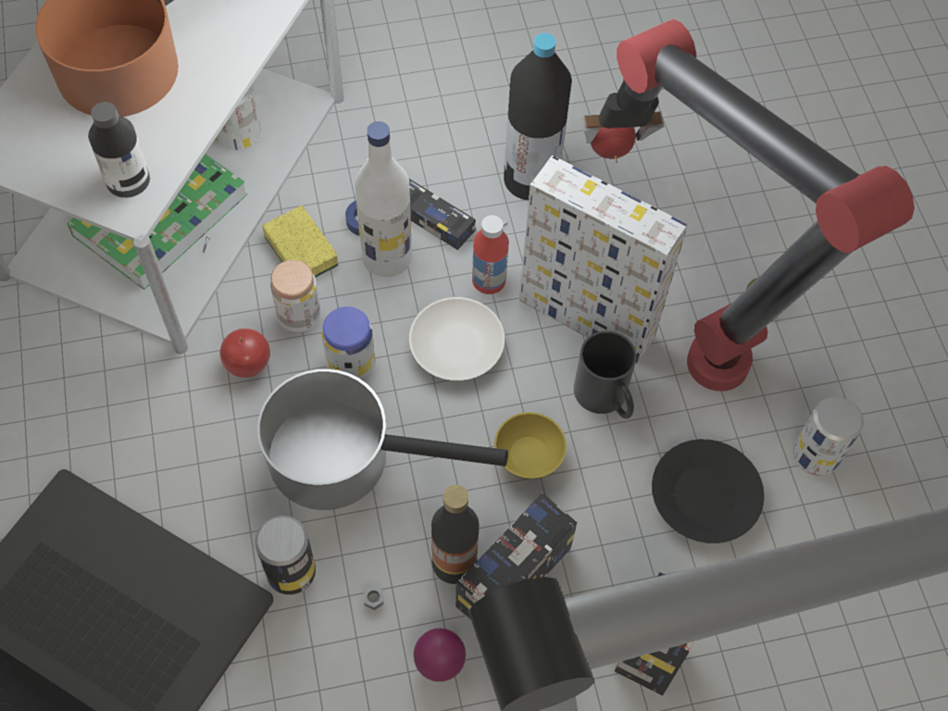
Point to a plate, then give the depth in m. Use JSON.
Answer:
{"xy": [707, 491], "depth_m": 1.768}

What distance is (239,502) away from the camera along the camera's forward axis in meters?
1.750

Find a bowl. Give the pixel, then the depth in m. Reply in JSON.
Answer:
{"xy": [531, 444], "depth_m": 1.796}

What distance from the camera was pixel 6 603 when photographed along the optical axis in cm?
166.3

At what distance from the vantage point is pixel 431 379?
1847mm

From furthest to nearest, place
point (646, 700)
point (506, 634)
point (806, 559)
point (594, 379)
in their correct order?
point (594, 379), point (646, 700), point (806, 559), point (506, 634)

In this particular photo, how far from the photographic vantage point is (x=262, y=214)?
1969mm

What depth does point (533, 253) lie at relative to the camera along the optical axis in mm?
1785

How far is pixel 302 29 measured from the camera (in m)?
2.162

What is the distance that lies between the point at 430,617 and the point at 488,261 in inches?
20.07

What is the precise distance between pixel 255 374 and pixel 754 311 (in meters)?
0.697

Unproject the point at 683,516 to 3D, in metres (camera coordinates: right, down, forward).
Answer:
(0.286, 0.219, 1.748)

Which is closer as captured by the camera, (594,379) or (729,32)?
(594,379)

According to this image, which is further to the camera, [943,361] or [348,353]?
[943,361]

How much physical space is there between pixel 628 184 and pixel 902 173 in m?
0.440

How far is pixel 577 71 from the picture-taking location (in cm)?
213.0

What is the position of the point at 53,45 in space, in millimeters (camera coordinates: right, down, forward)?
(-566, -416, 1723)

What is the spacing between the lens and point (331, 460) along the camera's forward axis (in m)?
1.778

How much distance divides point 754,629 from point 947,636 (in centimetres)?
25.4
